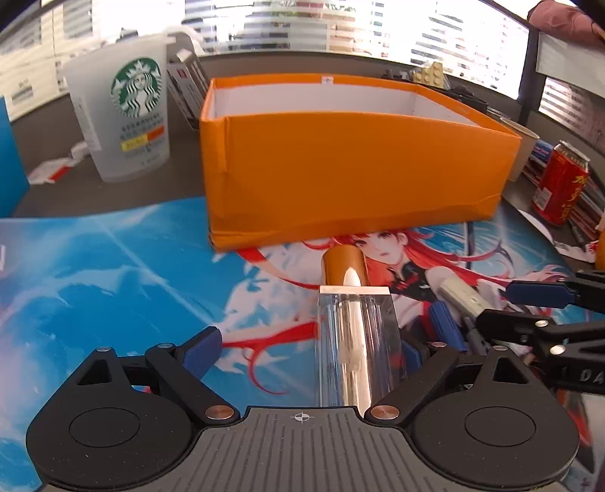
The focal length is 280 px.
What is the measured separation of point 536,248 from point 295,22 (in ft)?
1.569

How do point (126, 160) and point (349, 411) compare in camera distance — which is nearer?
point (349, 411)

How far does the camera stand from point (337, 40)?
0.371 meters

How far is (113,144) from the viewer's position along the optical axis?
0.260 meters

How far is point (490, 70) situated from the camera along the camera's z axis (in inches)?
16.07

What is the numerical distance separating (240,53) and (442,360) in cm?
48.8

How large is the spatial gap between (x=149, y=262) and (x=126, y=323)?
5.8 cm

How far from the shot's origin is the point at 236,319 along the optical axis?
0.170 metres

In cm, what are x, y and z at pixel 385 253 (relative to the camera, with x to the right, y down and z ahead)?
(6.5, -0.6, 21.9)

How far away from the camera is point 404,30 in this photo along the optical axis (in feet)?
1.171

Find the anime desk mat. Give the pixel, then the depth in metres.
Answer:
(114,273), 0.190 metres

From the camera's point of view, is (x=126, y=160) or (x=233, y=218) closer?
(x=233, y=218)

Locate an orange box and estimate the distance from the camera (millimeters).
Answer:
(356, 170), 183 millimeters

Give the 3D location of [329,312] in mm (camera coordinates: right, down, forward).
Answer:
(12, 24, 129)

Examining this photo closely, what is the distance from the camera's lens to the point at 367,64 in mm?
399

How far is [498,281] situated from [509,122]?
0.346m

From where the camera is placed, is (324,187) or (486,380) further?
(324,187)

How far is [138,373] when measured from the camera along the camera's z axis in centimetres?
7.7

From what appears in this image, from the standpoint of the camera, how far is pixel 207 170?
16.1 cm
